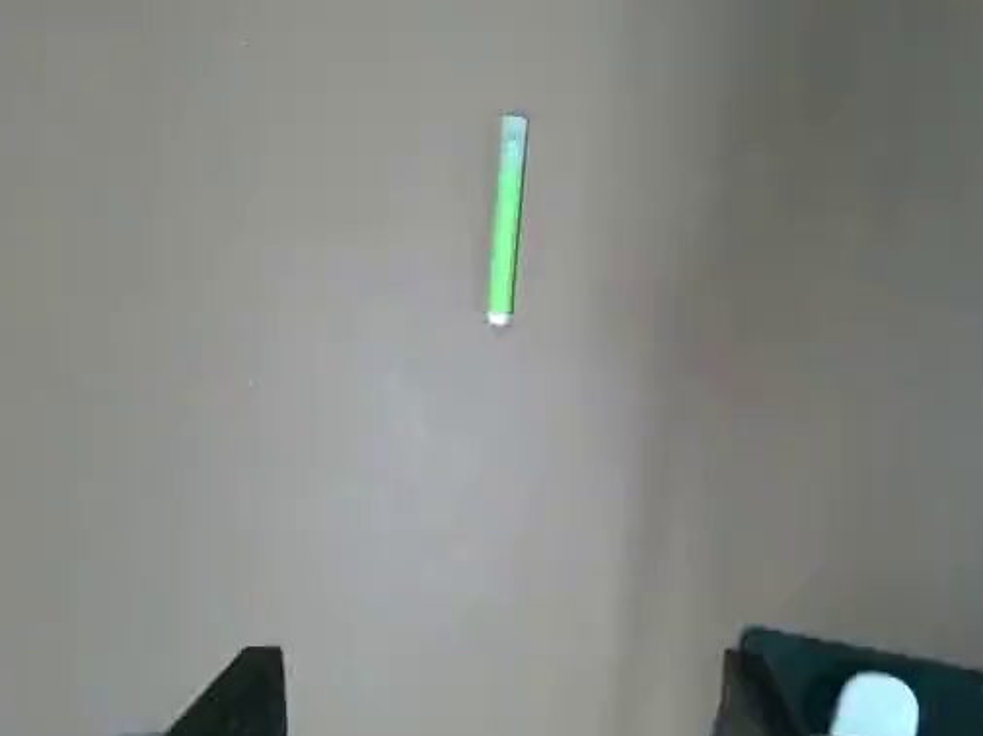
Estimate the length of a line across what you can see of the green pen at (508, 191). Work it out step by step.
Physical size ≈ 13.6 cm
Endpoints: (498, 326), (515, 116)
Size in the image = √((515 - 498)² + (326 - 116)²) = 211 px
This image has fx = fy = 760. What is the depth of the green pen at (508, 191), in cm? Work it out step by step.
Depth = focal length · physical size / size in the image = 760 · 13.6 / 211 = 49.0 cm
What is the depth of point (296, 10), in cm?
48.1
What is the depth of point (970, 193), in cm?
48.8
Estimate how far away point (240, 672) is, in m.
0.126
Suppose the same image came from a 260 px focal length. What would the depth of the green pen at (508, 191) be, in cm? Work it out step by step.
Depth = focal length · physical size / size in the image = 260 · 13.6 / 211 = 16.8 cm
